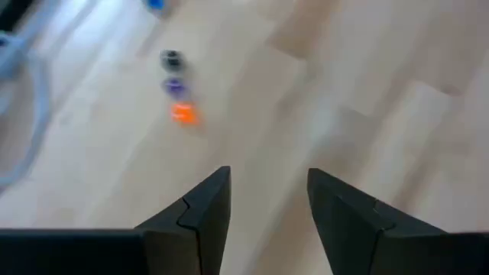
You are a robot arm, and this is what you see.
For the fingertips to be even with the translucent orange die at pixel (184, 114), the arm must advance 120 millimeters.
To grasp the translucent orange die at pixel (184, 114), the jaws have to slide left.
